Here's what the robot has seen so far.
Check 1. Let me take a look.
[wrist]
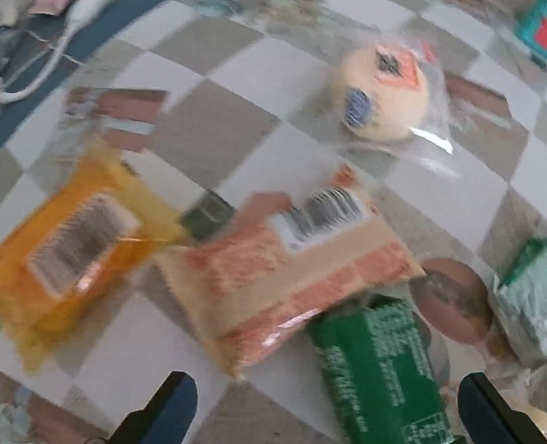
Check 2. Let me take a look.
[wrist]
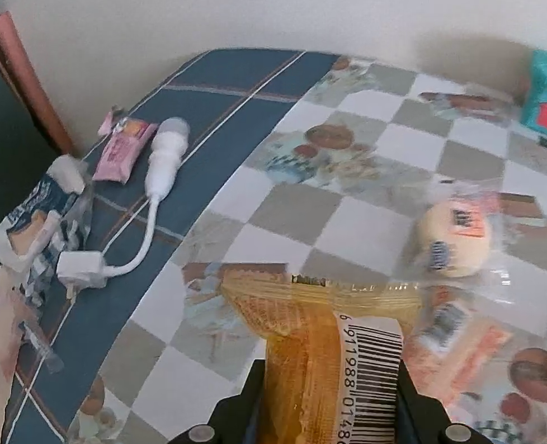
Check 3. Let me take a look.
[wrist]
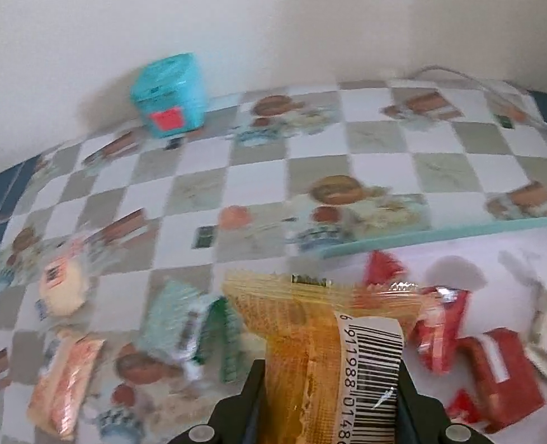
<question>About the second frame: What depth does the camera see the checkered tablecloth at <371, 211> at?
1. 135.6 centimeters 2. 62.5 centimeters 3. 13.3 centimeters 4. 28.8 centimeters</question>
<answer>4</answer>
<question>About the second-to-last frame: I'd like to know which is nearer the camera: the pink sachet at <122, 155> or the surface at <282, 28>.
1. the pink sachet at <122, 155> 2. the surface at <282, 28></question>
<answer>1</answer>
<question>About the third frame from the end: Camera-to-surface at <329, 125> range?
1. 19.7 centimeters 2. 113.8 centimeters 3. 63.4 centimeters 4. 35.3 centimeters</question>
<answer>1</answer>
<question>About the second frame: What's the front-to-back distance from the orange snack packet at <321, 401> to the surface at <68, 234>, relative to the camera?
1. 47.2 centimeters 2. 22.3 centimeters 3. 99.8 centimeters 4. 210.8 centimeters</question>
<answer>2</answer>
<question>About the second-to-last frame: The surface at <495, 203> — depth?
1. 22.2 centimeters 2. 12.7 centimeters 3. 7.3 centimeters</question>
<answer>1</answer>
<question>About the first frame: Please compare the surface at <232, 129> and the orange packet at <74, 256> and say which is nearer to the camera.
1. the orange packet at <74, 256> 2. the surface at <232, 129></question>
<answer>1</answer>
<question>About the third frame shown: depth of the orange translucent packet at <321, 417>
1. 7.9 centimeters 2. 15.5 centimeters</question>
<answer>1</answer>
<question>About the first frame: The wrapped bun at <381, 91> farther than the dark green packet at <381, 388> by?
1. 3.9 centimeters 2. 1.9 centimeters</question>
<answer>1</answer>
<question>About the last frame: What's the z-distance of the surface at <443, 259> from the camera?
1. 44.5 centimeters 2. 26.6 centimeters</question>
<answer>2</answer>
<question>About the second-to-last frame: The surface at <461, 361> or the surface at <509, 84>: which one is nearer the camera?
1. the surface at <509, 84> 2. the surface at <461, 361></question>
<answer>2</answer>
